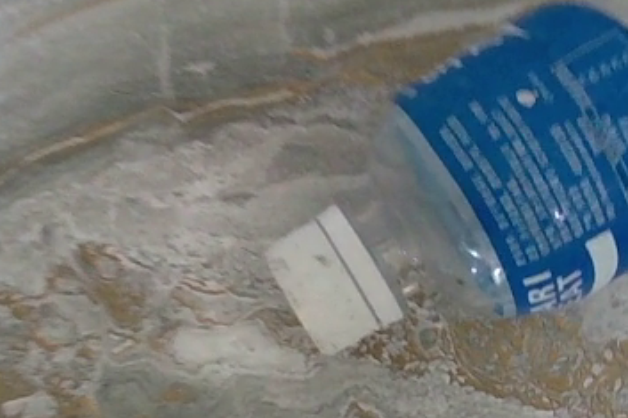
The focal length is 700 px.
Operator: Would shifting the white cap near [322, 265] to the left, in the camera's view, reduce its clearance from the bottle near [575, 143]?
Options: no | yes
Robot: no
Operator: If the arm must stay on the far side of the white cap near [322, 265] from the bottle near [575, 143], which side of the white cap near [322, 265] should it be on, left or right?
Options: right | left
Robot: left
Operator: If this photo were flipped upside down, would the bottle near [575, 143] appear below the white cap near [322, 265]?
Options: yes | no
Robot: yes
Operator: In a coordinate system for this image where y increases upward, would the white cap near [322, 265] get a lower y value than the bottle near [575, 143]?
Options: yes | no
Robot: yes
